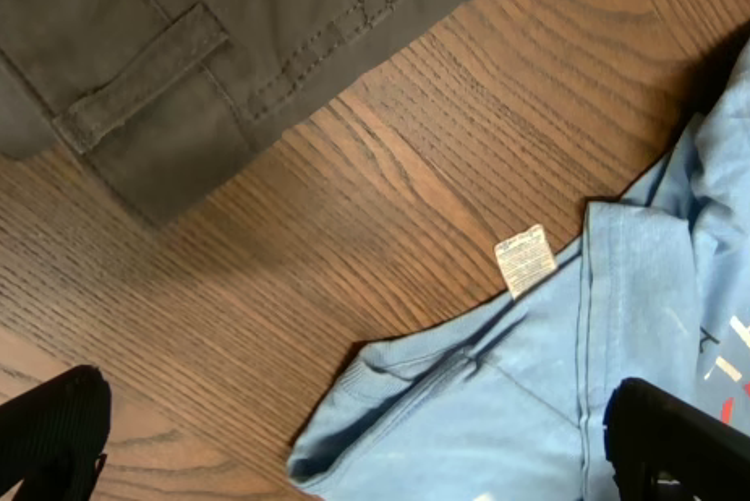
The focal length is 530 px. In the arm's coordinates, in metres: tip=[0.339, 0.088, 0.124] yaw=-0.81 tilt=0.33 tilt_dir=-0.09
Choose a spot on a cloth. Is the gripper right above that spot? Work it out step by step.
Cloth: pixel (707, 297)
Going straight down, the gripper lands at: (280, 217)
Offset right in the image ≈ 0.228 m
Offset up in the image ≈ -0.057 m
Image right, in the arm's axes = (cos(yaw), sin(yaw)) = (cos(-0.81), sin(-0.81)) = (0.689, -0.724)
Image up, in the arm's axes = (-sin(yaw), cos(yaw)) = (0.724, 0.689)
Move = offset right · image right + offset up · image up = 0.228 · (0.689, -0.724) + (-0.057) · (0.724, 0.689) = (0.116, -0.204) m
Goal = tip + move = (0.339, 0.088) + (0.116, -0.204) = (0.455, -0.116) m
Length of the move = √(0.116² + (-0.204)²) = 0.235 m
Lined up (within 0.02 m)? 0.235 ≥ 0.02, so no
